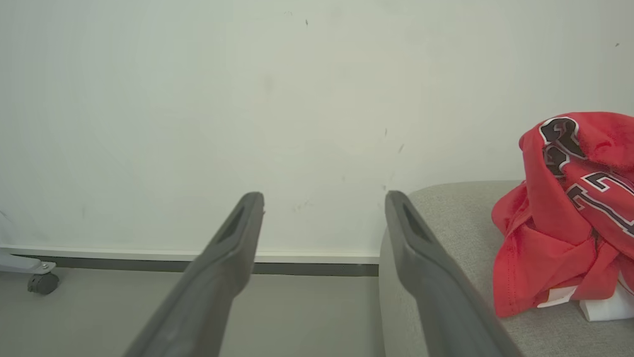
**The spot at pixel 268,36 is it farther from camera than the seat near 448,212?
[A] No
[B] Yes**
B

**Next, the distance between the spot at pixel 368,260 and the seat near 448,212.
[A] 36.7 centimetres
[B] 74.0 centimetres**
A

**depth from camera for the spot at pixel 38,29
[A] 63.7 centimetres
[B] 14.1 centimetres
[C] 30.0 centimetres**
A

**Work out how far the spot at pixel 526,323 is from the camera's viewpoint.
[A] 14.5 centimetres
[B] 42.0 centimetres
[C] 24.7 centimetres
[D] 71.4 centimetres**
C

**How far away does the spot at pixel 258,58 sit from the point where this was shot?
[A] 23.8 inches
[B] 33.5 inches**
A

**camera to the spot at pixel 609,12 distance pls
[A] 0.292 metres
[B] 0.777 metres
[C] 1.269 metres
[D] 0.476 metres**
D

